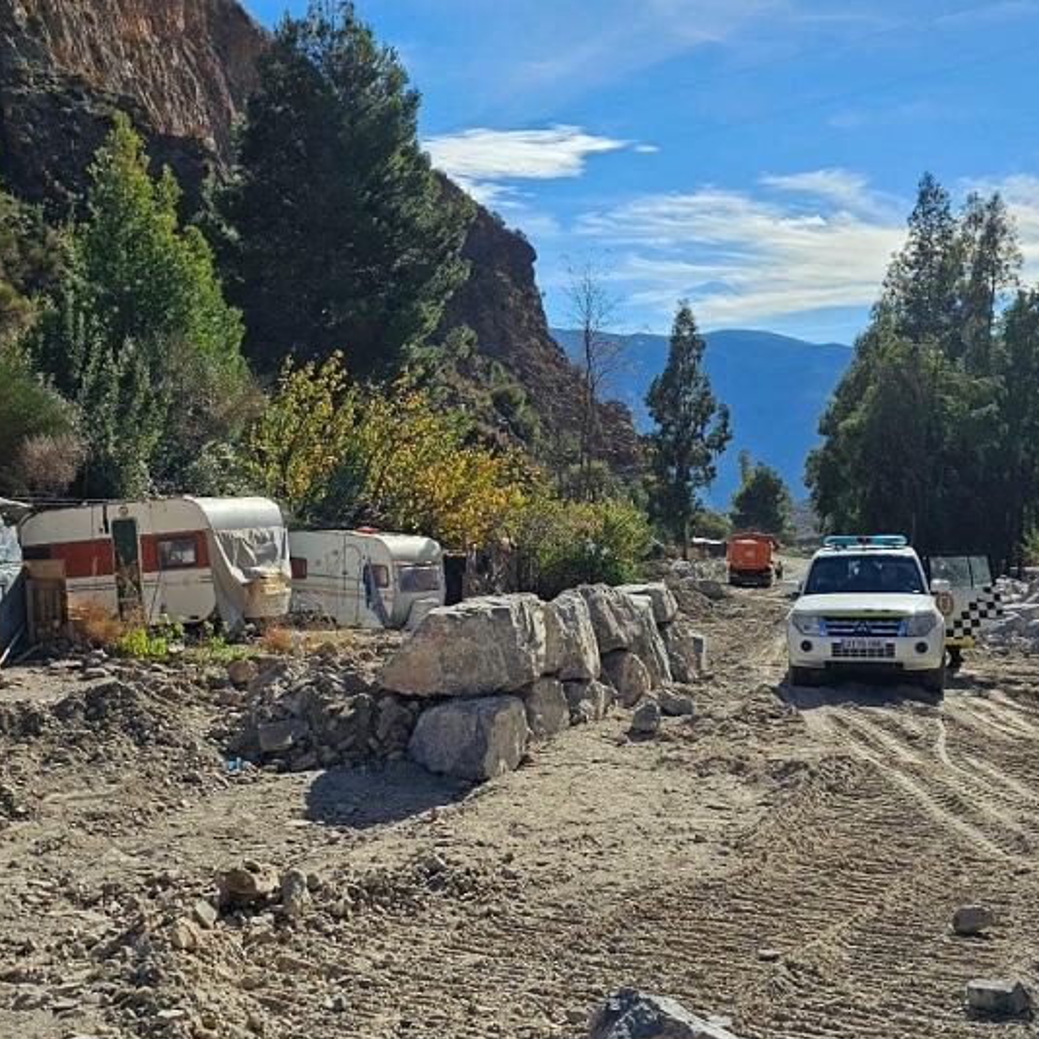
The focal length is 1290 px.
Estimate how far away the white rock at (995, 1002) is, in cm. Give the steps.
Edge pixels: (965, 999), (1032, 999)
Actual size ≈ 29.3 cm
Size in pixels = 1032 - 965 = 67 px
Depth = focal length × actual size / size in pixels = 1290 × 29.3 / 67 = 564.1 cm
